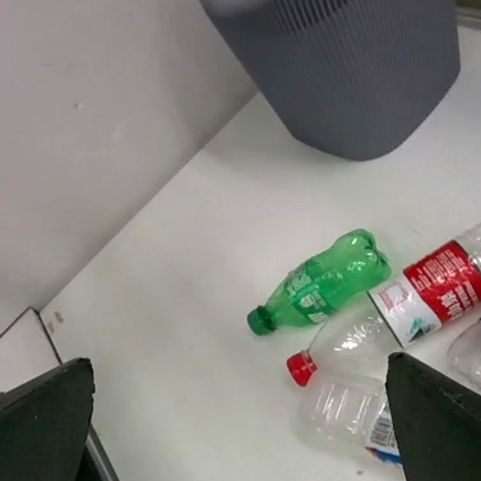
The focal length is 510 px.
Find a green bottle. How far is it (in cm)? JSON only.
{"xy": [352, 266], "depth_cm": 49.3}
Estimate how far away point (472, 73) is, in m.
0.601
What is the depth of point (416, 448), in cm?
12.1
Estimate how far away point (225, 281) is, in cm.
63.1
